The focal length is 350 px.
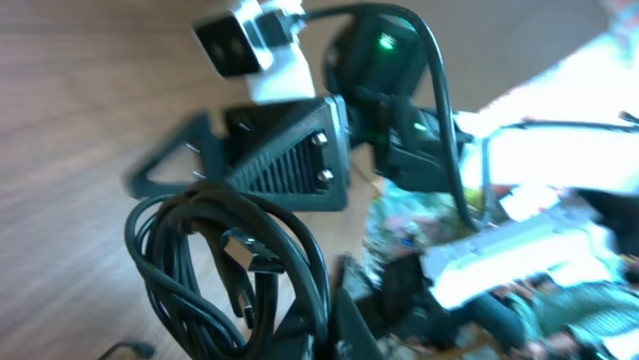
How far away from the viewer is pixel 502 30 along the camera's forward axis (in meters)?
0.755

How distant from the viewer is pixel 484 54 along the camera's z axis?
78.3 cm

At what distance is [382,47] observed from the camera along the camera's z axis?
0.831 ft

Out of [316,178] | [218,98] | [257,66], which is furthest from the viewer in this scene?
[218,98]

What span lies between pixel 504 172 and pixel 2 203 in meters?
0.416

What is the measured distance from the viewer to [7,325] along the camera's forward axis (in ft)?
0.777

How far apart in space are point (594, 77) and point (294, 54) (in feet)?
8.413

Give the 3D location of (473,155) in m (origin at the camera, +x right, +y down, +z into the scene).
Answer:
(0.134, -0.022, 0.302)

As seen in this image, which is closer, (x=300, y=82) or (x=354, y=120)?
(x=300, y=82)

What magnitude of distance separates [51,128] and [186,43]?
0.323m

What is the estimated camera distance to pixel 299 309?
0.077 metres

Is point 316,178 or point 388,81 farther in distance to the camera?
point 388,81

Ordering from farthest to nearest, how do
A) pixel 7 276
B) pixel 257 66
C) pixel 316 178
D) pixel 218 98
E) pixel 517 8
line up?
pixel 517 8 → pixel 218 98 → pixel 7 276 → pixel 257 66 → pixel 316 178

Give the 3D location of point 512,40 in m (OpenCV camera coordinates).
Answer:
(0.425, -0.307, 0.758)

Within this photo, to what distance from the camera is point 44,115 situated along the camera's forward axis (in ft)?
1.101

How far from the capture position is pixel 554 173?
31.6 cm

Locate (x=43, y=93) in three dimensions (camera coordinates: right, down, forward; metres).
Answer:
(-0.271, -0.085, 0.347)

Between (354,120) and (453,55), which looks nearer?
(354,120)

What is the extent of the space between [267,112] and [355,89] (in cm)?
8.0

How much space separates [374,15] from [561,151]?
20.9 cm

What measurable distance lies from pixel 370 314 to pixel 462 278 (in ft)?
0.417

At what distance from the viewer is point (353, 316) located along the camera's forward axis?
0.074 m

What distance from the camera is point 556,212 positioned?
0.376 metres
